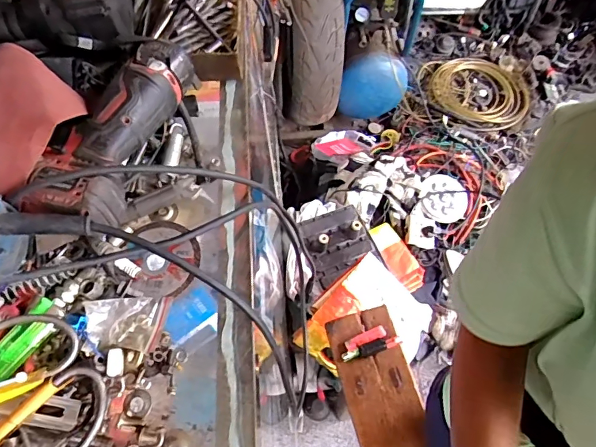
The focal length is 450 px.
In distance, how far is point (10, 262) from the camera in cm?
33.1

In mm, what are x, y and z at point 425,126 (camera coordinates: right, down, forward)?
(465, -353, 1639)

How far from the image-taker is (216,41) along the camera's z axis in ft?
1.582

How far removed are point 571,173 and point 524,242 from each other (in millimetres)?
46

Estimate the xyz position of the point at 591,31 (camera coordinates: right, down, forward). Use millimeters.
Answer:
(1235, -805, 1895)

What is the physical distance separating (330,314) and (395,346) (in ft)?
0.634

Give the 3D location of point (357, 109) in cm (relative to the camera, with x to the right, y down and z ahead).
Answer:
(21.7, -41.8, 164.7)

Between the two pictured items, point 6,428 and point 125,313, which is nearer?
point 6,428

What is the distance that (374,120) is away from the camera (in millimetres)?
1705

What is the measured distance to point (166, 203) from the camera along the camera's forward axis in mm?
406

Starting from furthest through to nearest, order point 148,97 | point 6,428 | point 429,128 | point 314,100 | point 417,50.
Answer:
1. point 417,50
2. point 429,128
3. point 314,100
4. point 148,97
5. point 6,428

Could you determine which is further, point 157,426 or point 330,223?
point 330,223

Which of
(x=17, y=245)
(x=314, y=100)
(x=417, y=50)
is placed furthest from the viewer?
(x=417, y=50)

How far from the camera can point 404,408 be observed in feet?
2.870

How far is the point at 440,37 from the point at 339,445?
156.8 centimetres

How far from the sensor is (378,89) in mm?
1572

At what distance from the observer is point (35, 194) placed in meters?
0.343

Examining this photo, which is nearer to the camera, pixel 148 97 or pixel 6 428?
pixel 6 428

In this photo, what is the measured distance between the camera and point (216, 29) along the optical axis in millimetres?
489

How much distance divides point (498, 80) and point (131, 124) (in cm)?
171.7

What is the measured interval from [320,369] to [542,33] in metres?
1.608

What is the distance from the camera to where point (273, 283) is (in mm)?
1143

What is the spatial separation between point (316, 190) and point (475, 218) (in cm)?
52.2
